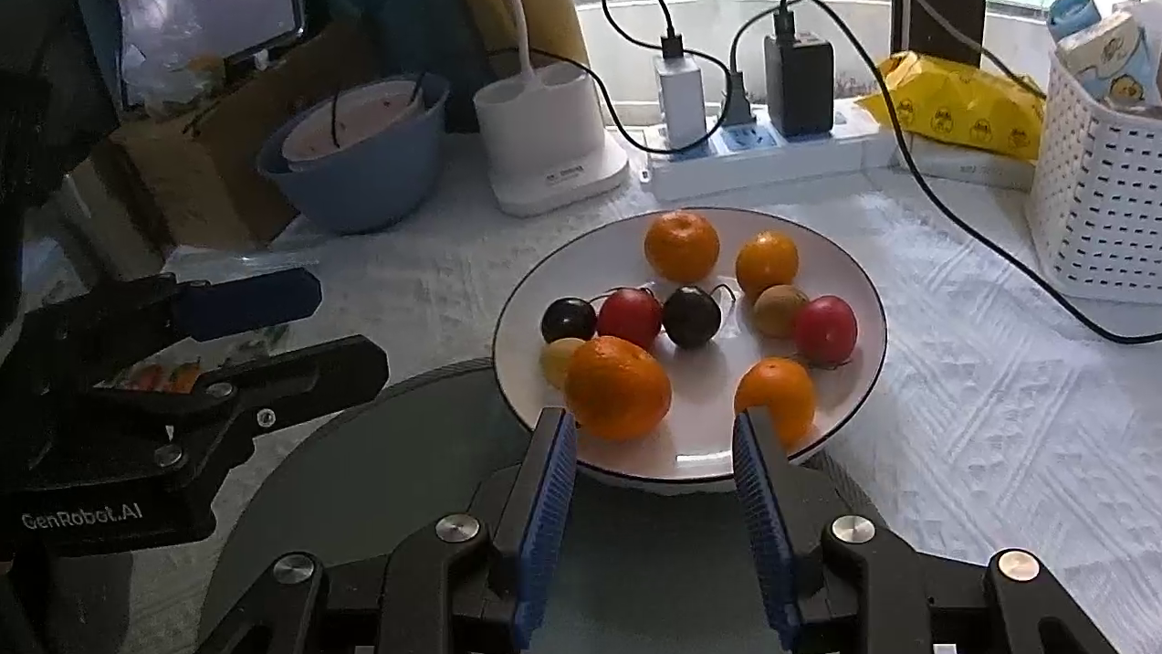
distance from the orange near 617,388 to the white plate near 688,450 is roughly 0.041 m
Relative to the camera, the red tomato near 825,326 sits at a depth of 0.232 m.
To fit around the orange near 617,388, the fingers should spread 0.042 m.
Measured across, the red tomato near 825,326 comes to 0.028 m.
